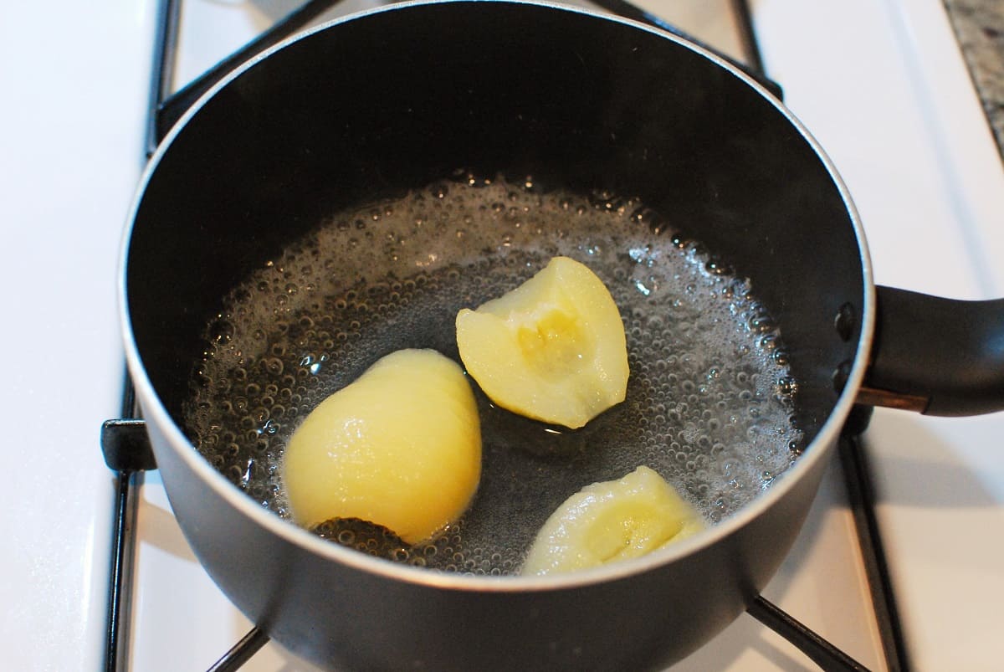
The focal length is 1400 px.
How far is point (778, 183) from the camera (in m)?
0.369
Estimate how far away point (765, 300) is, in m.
0.395
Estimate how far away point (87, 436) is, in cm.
37.0
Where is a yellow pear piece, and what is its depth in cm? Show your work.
Location: (388, 448)
Endpoints: (290, 506), (473, 400)
Apparent size = √((473 - 290)² + (506 - 400)²) = 211 px
Real size ≈ 5.2 cm
Depth = focal length · real size / apparent size = 1400 · 5.2 / 211 = 34.5 cm
